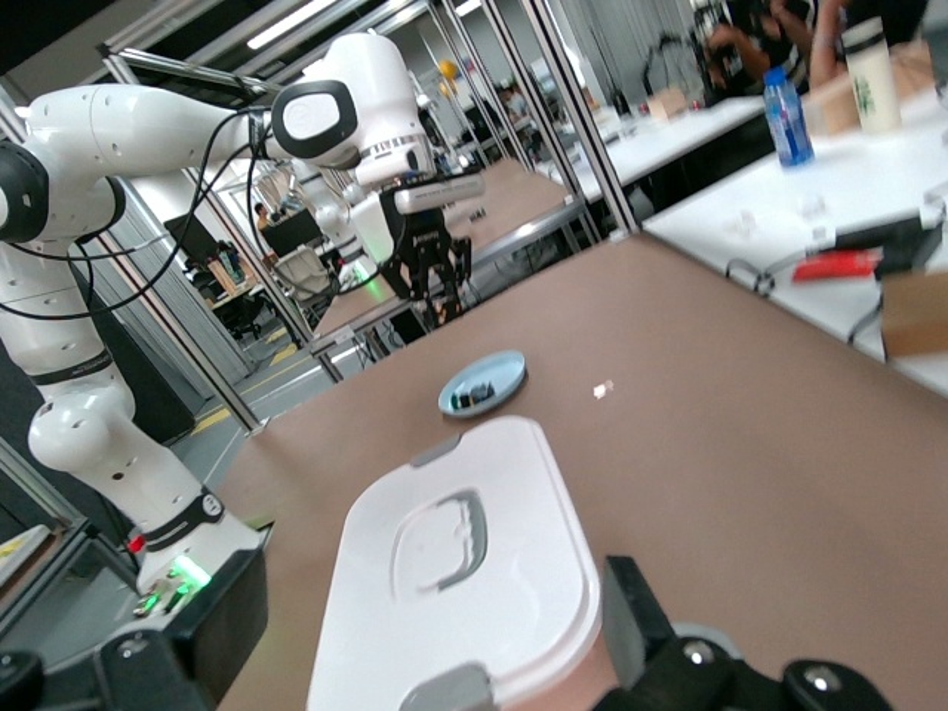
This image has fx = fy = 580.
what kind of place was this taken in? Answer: It looks like an indoor robotics lab or workshop.
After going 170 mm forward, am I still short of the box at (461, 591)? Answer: Yes.
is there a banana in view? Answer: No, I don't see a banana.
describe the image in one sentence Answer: A white robot arm stands at a brown table holding a white-lidded container and a small blue plate with dark items on it, with black gripper fingers in the foreground and a busy lab behind.
